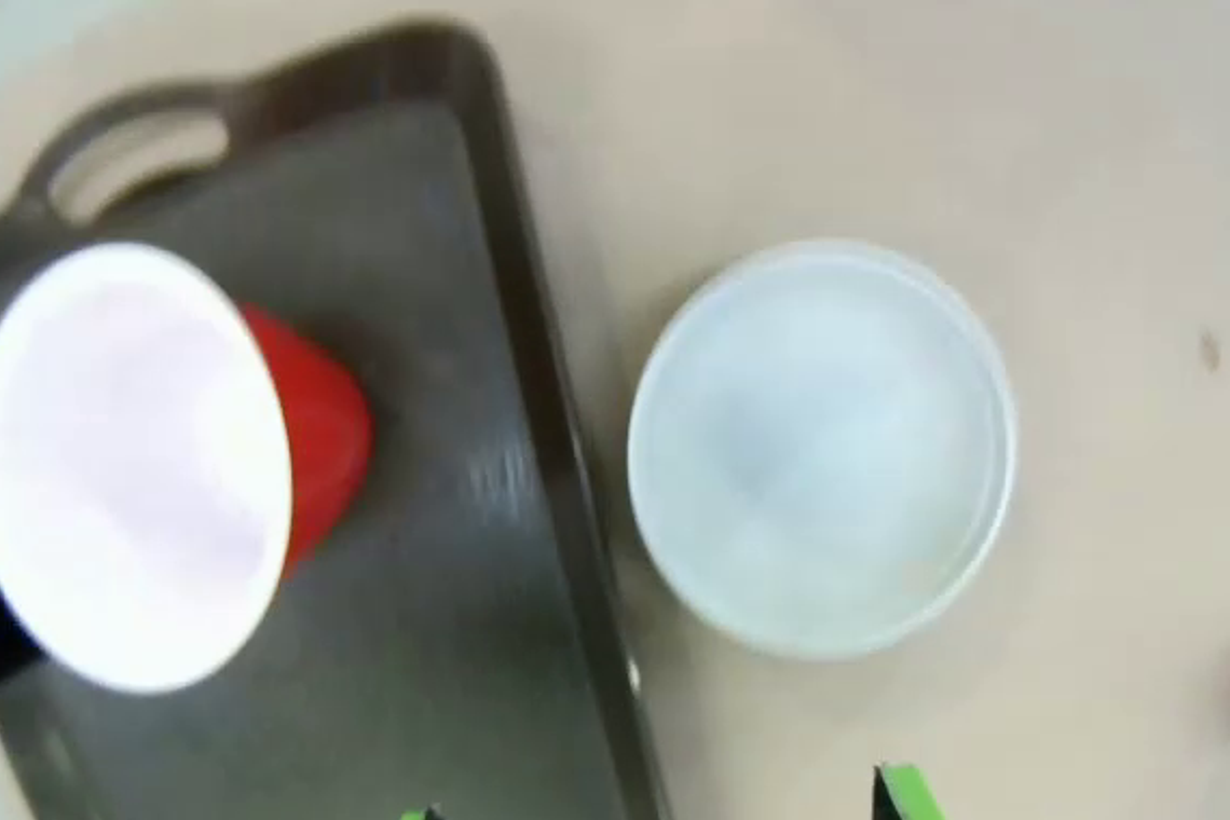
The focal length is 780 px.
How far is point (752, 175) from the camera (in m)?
0.24
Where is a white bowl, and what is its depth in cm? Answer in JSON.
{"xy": [818, 445], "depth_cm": 25.4}
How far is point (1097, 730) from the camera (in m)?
0.29
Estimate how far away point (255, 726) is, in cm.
27.3
